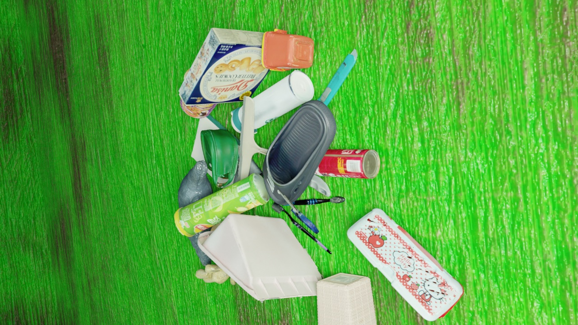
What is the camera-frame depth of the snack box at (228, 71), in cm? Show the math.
Edges: (187, 72), (268, 71)
True size across the line of sight ≈ 17.5 cm
Size in the image = √((268 − 187)² + (72 − 71)²) = 81 px
Focal length ≈ 410 px
Distance from the camera = focal length × true size / size in the image = 410 × 17.5 / 81 = 88.6 cm
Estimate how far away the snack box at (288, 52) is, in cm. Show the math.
Edges: (261, 50), (314, 50)
True size across the line of sight ≈ 10.6 cm
Size in the image = 314 − 261 = 53 px
Distance from the camera = focal length × true size / size in the image = 410 × 10.6 / 53 = 82.0 cm
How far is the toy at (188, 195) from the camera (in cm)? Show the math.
Edges: (201, 160), (201, 264)
True size across the line of sight ≈ 26.9 cm
Size in the image = 264 − 160 = 104 px
Distance from the camera = focal length × true size / size in the image = 410 × 26.9 / 104 = 106.0 cm
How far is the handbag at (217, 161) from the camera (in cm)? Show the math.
Edges: (215, 129), (226, 186)
True size across the line of sight ≈ 13.7 cm
Size in the image = √((226 − 215)² + (186 − 129)²) = 58 px
Distance from the camera = focal length × true size / size in the image = 410 × 13.7 / 58 = 96.8 cm
